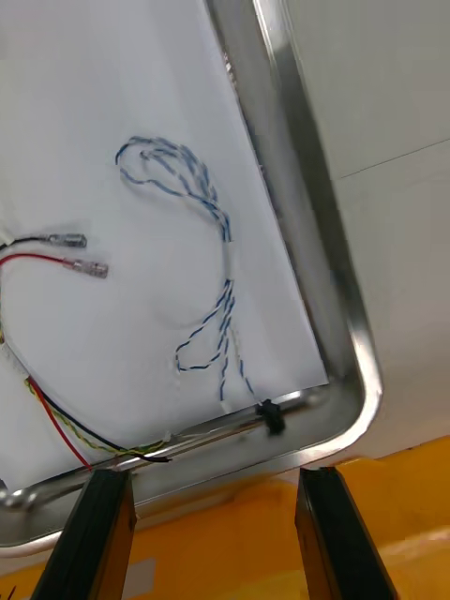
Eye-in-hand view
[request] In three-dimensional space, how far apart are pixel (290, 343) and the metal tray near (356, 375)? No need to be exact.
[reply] Approx. 40 mm.
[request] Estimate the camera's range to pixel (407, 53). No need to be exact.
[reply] Approx. 175 mm.
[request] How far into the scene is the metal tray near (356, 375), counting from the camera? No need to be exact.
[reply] Approx. 193 mm.
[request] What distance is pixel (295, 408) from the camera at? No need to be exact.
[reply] Approx. 220 mm.
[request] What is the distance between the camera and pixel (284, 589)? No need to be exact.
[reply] Approx. 183 mm.
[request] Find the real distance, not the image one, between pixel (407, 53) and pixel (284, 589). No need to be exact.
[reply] Approx. 269 mm.
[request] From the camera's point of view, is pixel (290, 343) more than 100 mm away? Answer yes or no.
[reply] Yes.
